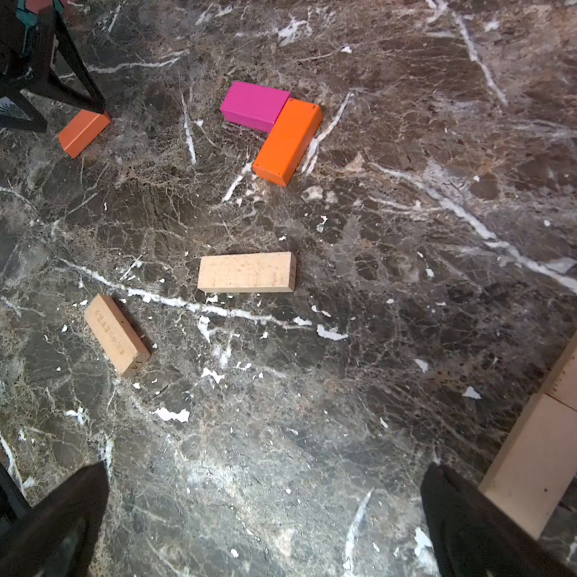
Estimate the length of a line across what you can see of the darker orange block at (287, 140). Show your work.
Real size ≈ 3.2 cm
Edge pixels: (270, 131), (306, 150)
Size in pixels = √((306 − 270)² + (150 − 131)²) = 41 px
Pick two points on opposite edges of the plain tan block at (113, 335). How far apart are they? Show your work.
Real size ≈ 3.0 cm
Edge pixels: (100, 344), (130, 324)
Size in pixels = √((130 − 100)² + (344 − 324)²) = 36 px
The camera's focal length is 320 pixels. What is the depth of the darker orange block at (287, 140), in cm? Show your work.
Depth = focal length × real size / size in pixels = 320 × 3.2 / 41 = 25.0 cm
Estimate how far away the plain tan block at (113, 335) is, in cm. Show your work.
Depth = focal length × real size / size in pixels = 320 × 3.0 / 36 = 26.7 cm
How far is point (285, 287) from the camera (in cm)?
22.7
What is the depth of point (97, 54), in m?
0.410
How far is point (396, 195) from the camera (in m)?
0.226
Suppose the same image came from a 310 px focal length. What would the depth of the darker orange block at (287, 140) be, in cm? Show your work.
Depth = focal length × real size / size in pixels = 310 × 3.2 / 41 = 24.2 cm
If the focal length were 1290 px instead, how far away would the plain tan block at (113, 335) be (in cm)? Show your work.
Depth = focal length × real size / size in pixels = 1290 × 3.0 / 36 = 107.5 cm
